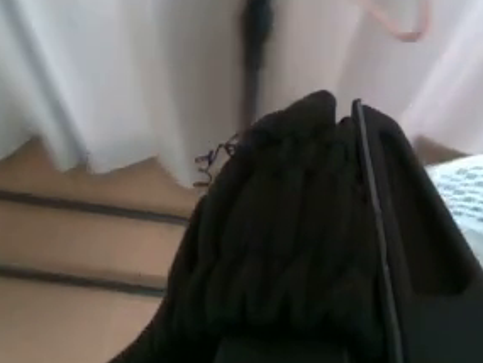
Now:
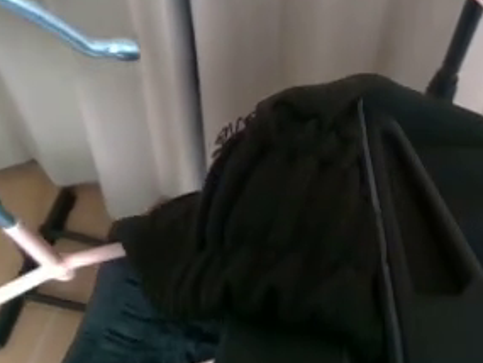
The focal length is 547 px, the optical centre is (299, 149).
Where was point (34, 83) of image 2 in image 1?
out of view
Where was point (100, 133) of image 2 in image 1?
out of view
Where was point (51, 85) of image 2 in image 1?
out of view
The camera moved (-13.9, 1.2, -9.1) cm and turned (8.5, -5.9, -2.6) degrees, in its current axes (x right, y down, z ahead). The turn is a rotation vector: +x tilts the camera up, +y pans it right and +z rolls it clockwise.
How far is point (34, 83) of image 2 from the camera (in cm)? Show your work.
Same point in image 1: out of view, so can't triangulate
Depth ≈ 106.9 cm
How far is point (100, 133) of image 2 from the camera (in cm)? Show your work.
Same point in image 1: out of view, so can't triangulate
Depth ≈ 108.2 cm
